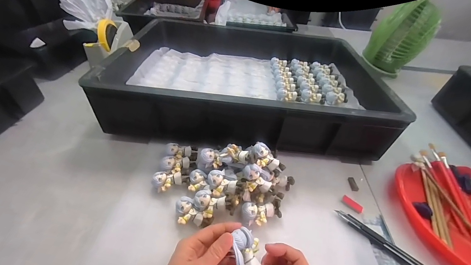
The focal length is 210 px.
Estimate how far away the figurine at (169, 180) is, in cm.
35.3
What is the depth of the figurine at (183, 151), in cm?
39.9
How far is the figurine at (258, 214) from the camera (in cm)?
32.8
